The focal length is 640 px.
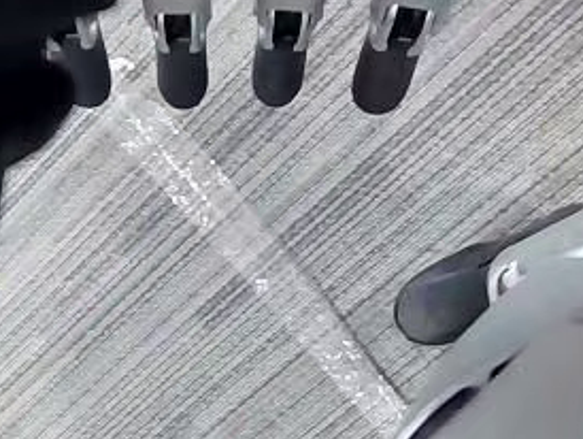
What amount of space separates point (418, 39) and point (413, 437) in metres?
0.164

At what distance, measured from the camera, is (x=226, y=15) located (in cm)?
63.3

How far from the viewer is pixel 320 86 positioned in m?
0.624

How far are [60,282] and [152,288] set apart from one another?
0.103 m

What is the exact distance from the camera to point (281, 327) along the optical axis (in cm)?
62.5

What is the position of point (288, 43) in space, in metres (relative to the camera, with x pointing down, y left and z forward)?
(-0.047, 0.001, 0.174)

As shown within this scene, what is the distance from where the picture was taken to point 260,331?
62.8cm

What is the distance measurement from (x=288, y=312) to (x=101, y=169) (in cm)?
23.9

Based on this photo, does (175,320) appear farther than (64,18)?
Yes

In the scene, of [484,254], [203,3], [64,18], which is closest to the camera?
[64,18]

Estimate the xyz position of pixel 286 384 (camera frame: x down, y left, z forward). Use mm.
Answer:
(159, 7, 625)

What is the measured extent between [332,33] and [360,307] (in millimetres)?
258

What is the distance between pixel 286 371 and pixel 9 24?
0.598 metres

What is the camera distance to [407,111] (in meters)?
0.617

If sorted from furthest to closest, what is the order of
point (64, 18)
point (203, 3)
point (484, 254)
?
point (484, 254)
point (203, 3)
point (64, 18)

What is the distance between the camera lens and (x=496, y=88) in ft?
2.000

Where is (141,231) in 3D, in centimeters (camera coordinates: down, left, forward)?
(1.2, 15.3, 64.1)

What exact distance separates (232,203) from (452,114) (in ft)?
0.699

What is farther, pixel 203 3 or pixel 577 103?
pixel 577 103

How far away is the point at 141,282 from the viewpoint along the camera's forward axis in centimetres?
64.1

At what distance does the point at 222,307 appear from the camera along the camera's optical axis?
63.2 cm

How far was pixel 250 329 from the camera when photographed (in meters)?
0.629
